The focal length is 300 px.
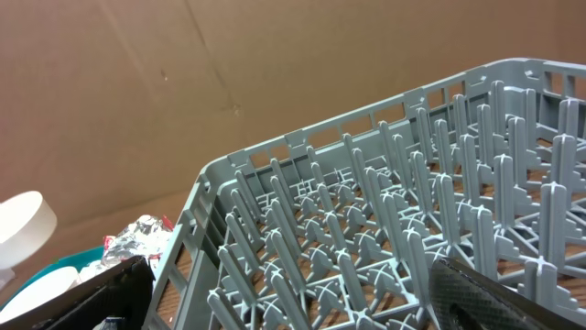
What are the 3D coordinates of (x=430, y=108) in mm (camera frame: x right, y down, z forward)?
(219, -86, 461)

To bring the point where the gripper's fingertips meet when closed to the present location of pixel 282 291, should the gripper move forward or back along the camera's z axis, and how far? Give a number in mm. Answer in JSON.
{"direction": "forward", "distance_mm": 127}

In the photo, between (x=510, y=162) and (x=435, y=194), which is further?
(x=435, y=194)

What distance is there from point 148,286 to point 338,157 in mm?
385

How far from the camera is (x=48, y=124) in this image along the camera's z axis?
24.23 inches

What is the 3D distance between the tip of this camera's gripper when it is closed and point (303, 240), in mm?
291

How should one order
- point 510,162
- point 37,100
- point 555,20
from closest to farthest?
point 510,162
point 555,20
point 37,100

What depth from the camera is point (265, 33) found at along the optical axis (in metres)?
0.532

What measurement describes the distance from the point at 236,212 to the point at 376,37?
39.0 centimetres

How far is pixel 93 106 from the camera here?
1.957 feet

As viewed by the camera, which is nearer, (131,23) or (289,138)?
(289,138)

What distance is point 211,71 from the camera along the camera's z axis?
56.2 cm

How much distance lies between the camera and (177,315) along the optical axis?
25.9 cm

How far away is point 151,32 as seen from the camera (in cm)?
53.6

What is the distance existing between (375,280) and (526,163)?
0.234m

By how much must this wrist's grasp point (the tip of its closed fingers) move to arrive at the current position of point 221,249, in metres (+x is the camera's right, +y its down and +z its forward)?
(-0.063, 0.044, 0.176)

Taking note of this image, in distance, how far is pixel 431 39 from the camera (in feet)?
1.741

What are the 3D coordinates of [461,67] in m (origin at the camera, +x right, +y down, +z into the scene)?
(0.318, -0.179, 0.549)

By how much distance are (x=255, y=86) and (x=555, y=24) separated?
1.783 ft

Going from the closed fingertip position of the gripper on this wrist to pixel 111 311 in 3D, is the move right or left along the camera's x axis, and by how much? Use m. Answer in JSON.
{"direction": "left", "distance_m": 0.045}

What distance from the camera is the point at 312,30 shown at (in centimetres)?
52.9

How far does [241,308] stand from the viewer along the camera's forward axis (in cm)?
30.0

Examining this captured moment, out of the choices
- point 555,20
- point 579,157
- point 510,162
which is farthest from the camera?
point 555,20

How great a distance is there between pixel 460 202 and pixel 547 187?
0.124 metres

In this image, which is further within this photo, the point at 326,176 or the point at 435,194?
the point at 326,176

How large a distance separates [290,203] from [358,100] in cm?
26.5

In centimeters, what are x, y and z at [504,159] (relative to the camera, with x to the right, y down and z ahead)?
(17.9, -0.3, 24.6)
